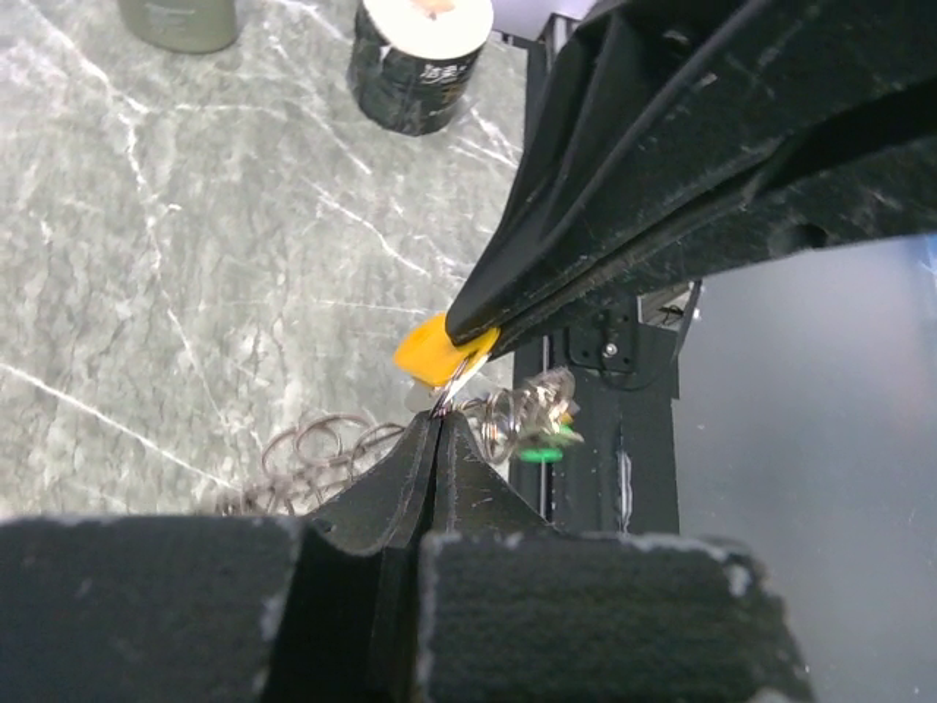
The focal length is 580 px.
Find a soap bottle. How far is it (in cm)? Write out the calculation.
Location: (177, 25)
Opposite edges: (128, 27), (236, 27)
Span in pixels = 236 - 128 = 108 px
Actual span ≈ 8.1 cm
Distance from the camera = focal length × actual span / span in pixels = 580 × 8.1 / 108 = 43.5 cm
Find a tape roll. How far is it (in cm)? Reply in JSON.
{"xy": [417, 47], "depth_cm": 41.9}
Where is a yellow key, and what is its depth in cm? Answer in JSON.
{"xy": [428, 355], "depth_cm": 15.4}
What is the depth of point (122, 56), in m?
0.451
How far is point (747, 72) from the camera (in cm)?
7.6
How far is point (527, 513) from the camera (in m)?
0.083
